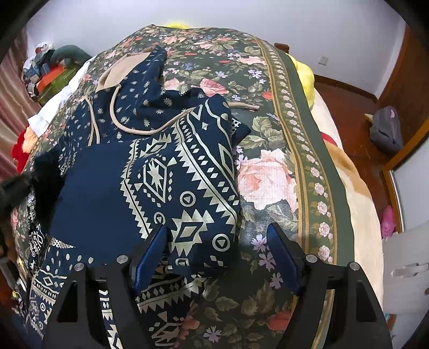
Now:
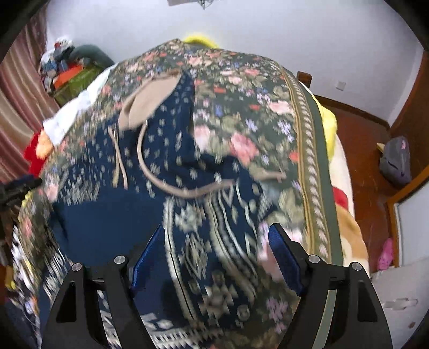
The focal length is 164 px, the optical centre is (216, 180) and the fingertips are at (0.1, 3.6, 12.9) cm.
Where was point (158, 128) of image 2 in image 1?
[130, 88]
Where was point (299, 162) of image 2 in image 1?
[273, 99]
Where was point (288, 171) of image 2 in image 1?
[262, 106]
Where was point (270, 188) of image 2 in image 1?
[241, 114]
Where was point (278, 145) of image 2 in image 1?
[250, 87]
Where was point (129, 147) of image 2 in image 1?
[102, 107]
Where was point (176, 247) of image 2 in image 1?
[132, 174]
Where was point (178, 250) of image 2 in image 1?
[134, 175]
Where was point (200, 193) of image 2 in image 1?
[166, 125]
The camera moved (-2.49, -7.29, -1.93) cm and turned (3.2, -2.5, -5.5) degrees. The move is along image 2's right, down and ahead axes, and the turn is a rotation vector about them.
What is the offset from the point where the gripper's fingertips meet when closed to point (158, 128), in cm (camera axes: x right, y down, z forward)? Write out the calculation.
In image 1: (130, 88)
Lens distortion: too large to triangulate
Depth by eye ≈ 26.2 cm
Right of the camera ≈ -10.0 cm
Down from the camera ≈ -9.1 cm
Offset = (right, down, depth) - fingertips = (-10.0, -9.1, 26.2) - (0.1, 3.6, 12.9) = (-10.1, -12.7, 13.3) cm
Between the fingers? no
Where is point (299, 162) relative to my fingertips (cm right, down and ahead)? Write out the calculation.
In image 1: (273, 99)
Lens distortion: too large to triangulate
Depth by eye ≈ 24.2 cm
Right of the camera ≈ 13.5 cm
Down from the camera ≈ -3.0 cm
Offset = (right, down, depth) - fingertips = (13.5, -3.0, 24.2) - (0.1, 3.6, 12.9) = (13.4, -6.6, 11.3) cm
Between the fingers? no
